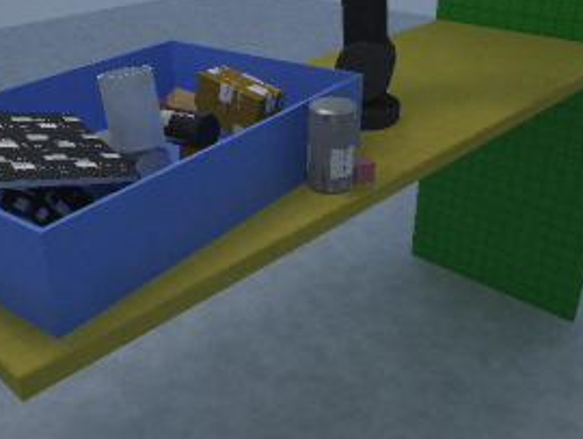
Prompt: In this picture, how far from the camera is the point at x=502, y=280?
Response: It's about 209.6 cm away.

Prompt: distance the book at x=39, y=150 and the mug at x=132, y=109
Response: They're about 12.3 cm apart.

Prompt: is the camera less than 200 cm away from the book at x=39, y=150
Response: Yes

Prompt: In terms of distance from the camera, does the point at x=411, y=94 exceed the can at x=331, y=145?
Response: Yes

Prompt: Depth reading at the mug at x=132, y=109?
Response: It's roughly 83.6 cm from the lens.

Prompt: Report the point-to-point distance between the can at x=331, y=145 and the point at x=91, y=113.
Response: About 44.8 cm, straight-line.

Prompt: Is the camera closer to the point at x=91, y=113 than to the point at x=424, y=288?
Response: Yes

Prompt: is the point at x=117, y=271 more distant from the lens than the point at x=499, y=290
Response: No

